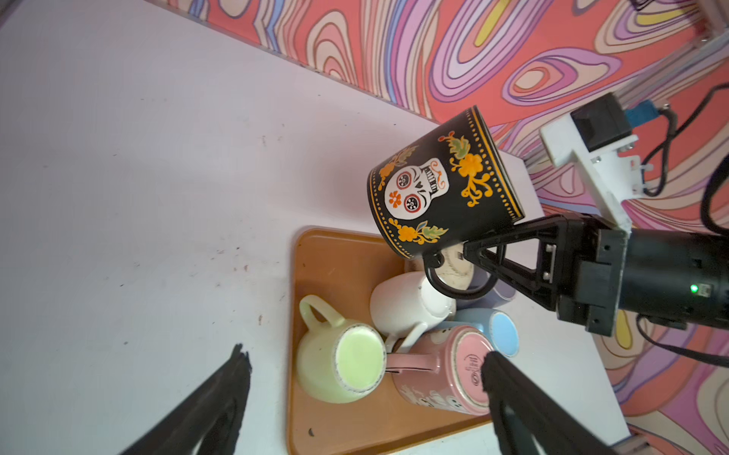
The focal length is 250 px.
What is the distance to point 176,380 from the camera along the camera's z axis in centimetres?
25.6

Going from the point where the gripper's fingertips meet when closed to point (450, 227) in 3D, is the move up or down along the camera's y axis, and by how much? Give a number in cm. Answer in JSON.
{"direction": "up", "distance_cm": 4.7}

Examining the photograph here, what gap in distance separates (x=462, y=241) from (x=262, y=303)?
246 mm

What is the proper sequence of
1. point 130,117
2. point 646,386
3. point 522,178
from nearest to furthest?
point 130,117, point 646,386, point 522,178

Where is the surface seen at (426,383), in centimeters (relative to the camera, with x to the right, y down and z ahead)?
(7.1, 17.4, 29.7)

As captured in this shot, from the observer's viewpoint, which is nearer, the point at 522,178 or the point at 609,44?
the point at 609,44

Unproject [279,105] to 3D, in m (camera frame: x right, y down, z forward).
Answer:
(-0.155, -0.200, 0.459)

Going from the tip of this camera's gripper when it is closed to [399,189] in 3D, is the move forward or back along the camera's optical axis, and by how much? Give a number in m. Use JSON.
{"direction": "forward", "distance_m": 0.132}

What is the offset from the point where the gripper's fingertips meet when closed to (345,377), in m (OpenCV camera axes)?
(-0.018, 0.080, 0.136)

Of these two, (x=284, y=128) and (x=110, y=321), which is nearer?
(x=110, y=321)

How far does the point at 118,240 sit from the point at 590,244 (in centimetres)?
44.3

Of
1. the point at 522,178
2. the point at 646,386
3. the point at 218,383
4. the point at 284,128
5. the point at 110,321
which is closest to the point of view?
the point at 218,383

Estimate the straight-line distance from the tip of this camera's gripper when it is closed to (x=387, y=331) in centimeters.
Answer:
28.2

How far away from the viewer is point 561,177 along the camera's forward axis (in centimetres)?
80.9

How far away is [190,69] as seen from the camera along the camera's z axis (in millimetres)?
403

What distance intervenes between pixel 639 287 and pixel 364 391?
0.712 feet

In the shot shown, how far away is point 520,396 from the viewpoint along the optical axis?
0.239 ft

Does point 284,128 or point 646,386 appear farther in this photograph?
point 646,386

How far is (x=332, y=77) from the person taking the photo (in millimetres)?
583

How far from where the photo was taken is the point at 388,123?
58.6cm

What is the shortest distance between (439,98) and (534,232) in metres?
0.55

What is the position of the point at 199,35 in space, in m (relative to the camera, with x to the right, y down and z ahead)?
(-0.287, -0.304, 0.438)

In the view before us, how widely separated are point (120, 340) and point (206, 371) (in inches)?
3.28

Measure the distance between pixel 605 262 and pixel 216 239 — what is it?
0.38 meters

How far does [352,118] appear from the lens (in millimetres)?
534

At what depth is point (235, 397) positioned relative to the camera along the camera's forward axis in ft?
0.28

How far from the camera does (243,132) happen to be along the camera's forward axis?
40.3cm
